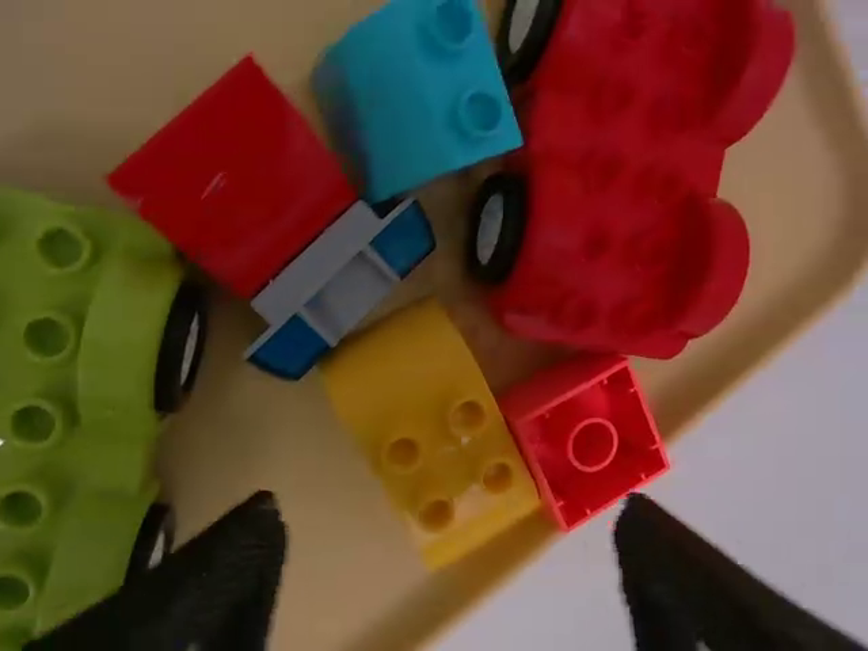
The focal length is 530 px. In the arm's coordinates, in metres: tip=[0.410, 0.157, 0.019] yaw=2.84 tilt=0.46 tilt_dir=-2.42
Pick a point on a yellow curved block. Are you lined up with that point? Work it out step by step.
Yellow curved block: at (408, 389)
Going straight down, the gripper lands at: (421, 478)
Offset right in the picture ≈ -0.003 m
Offset up in the picture ≈ 0.020 m
Picture right, in the arm's axes = (cos(yaw), sin(yaw)) = (cos(2.84), sin(2.84)) = (-0.955, 0.297)
Picture up, in the arm's axes = (-sin(yaw), cos(yaw)) = (-0.297, -0.955)
Move = offset right · picture right + offset up · picture up = -0.003 · (-0.955, 0.297) + 0.020 · (-0.297, -0.955) = (-0.003, -0.020) m
Target = tip + move = (0.410, 0.157) + (-0.003, -0.020) = (0.407, 0.137) m
Length of the move = √((-0.003)² + (-0.020)²) = 0.02022 m
Lined up (within 0.02 m)? 0.02022 ≥ 0.02, so no
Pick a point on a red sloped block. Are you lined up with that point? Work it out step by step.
Red sloped block: at (579, 421)
Going straight down, the gripper lands at: (421, 478)
Offset right in the picture ≈ 0.038 m
Offset up in the picture ≈ 0.011 m
Picture right, in the arm's axes = (cos(yaw), sin(yaw)) = (cos(2.84), sin(2.84)) = (-0.955, 0.297)
Picture up, in the arm's axes = (-sin(yaw), cos(yaw)) = (-0.297, -0.955)
Move = offset right · picture right + offset up · picture up = 0.038 · (-0.955, 0.297) + 0.011 · (-0.297, -0.955) = (-0.040, 0.001) m
Target = tip + move = (0.410, 0.157) + (-0.040, 0.001) = (0.370, 0.158) m
Length of the move = √((-0.040)² + 0.001²) = 0.040 m
Lined up (within 0.02 m)? 0.040 ≥ 0.02, so no
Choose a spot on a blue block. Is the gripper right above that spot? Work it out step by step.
Blue block: at (408, 88)
Going straight down, the gripper lands at: (421, 478)
Offset right in the picture ≈ -0.005 m
Offset up in the picture ≈ 0.079 m
Picture right, in the arm's axes = (cos(yaw), sin(yaw)) = (cos(2.84), sin(2.84)) = (-0.955, 0.297)
Picture up, in the arm's axes = (-sin(yaw), cos(yaw)) = (-0.297, -0.955)
Move = offset right · picture right + offset up · picture up = -0.005 · (-0.955, 0.297) + 0.079 · (-0.297, -0.955) = (-0.019, -0.077) m
Target = tip + move = (0.410, 0.157) + (-0.019, -0.077) = (0.391, 0.080) m
Length of the move = √((-0.019)² + (-0.077)²) = 0.079 m
Lined up (within 0.02 m)? 0.079 ≥ 0.02, so no
